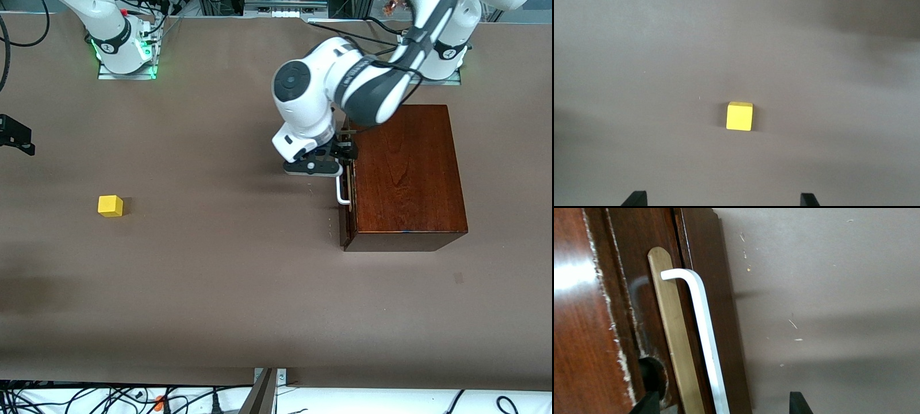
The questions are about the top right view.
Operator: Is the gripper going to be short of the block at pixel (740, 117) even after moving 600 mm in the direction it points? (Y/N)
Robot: N
